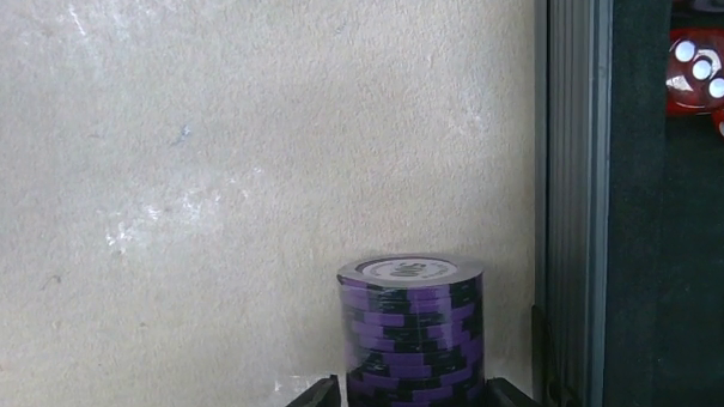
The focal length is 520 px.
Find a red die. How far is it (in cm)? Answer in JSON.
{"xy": [701, 77], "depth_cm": 10.9}
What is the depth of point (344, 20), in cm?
14.7
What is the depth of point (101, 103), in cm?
14.9
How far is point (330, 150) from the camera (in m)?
0.155
